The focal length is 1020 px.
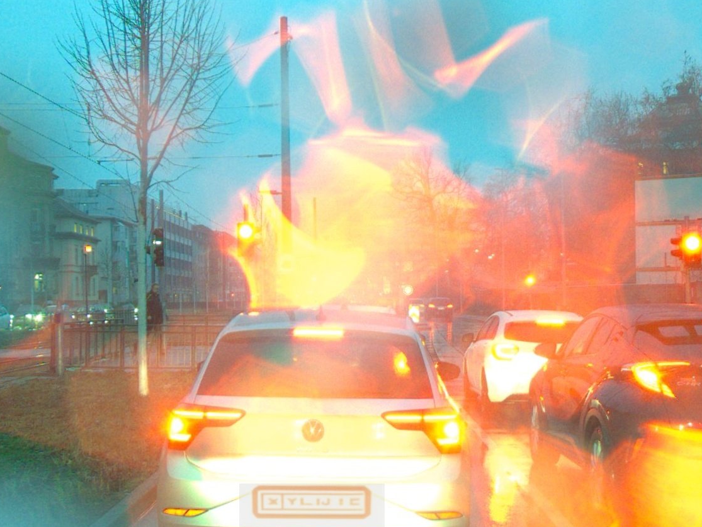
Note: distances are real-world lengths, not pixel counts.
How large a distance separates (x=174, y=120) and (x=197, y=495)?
35.0 feet

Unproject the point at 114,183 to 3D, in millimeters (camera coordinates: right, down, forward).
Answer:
(-3328, -1078, 14494)

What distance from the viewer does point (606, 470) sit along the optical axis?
22.1ft

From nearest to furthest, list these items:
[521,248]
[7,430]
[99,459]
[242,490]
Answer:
[242,490] → [99,459] → [7,430] → [521,248]

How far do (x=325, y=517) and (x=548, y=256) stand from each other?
30.3 feet

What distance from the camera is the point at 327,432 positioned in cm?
510

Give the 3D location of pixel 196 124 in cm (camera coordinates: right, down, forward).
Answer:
(-221, -190, 1474)

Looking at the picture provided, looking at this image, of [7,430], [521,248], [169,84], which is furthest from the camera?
[169,84]

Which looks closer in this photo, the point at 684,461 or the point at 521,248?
the point at 684,461

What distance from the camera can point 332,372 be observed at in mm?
5143

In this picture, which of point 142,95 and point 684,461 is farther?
point 142,95

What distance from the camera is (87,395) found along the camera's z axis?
51.7ft

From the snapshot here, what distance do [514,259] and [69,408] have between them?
614 cm

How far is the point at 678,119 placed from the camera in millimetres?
6769

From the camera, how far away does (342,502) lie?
5071 millimetres

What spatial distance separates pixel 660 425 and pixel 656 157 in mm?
1731

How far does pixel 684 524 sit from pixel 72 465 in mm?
4941

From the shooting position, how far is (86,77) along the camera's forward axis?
14.5 metres

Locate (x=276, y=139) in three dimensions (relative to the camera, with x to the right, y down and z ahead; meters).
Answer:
(-2.30, -3.63, 31.66)

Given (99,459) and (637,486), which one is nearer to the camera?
(637,486)

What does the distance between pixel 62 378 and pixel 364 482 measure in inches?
590

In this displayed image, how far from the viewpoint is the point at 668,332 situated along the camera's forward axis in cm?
672

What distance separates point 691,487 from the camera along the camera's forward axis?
6484 millimetres
